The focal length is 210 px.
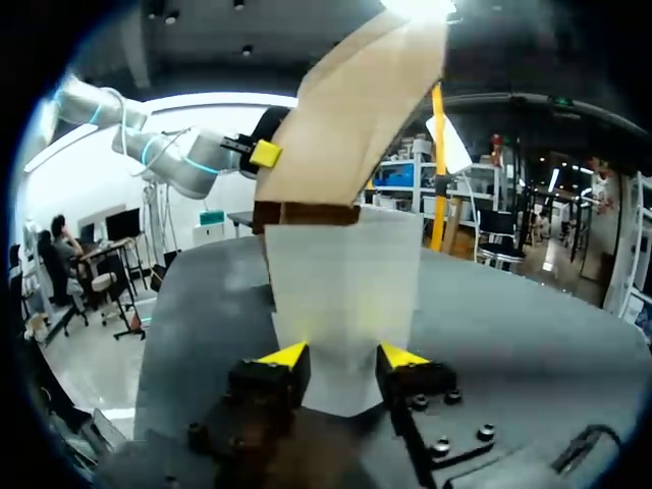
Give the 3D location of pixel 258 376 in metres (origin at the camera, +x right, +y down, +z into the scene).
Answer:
(-0.032, 0.044, 0.069)

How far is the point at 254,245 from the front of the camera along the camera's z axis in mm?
632

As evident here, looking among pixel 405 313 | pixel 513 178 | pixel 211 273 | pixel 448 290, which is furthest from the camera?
pixel 513 178

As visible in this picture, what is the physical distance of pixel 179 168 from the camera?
0.346 m

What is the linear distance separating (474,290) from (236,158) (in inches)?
22.35

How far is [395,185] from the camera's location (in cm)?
303.4

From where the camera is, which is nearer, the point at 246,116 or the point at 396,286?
the point at 396,286

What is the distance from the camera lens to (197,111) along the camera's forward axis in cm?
195.8

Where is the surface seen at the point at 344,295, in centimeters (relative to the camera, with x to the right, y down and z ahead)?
(0.2, 1.6, 9.8)

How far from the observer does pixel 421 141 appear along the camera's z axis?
243.6cm

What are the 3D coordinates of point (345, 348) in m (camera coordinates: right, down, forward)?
(0.003, 0.047, 0.108)

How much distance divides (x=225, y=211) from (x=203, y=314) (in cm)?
286.9

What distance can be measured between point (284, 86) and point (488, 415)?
12.485ft

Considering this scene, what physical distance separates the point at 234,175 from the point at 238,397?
3184mm

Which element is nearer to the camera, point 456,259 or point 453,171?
point 456,259

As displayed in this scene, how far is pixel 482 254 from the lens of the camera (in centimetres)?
117.4

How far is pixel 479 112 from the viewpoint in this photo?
2077mm

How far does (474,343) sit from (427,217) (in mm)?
2812

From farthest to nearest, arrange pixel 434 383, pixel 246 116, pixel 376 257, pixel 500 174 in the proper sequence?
pixel 246 116
pixel 500 174
pixel 376 257
pixel 434 383

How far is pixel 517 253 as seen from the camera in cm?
110.0

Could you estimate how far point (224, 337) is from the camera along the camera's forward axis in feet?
0.680

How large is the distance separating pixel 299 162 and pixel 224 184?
3033mm

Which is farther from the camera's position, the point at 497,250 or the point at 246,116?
the point at 246,116
